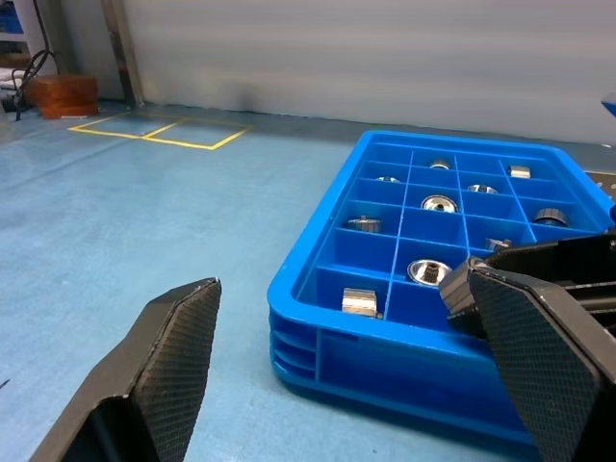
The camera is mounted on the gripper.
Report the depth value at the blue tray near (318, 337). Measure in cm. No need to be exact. Roughly 20 centimetres.
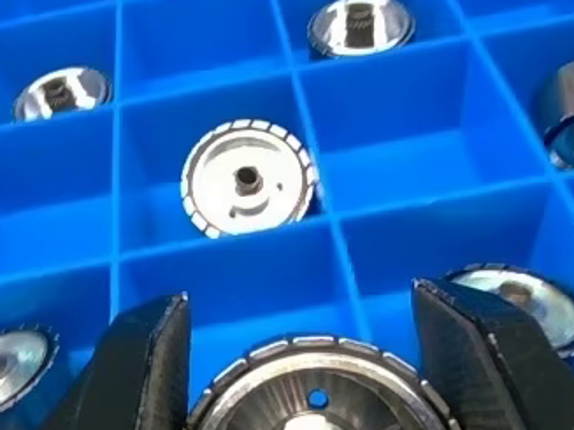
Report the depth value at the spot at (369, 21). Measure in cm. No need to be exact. Roughly 23 centimetres.
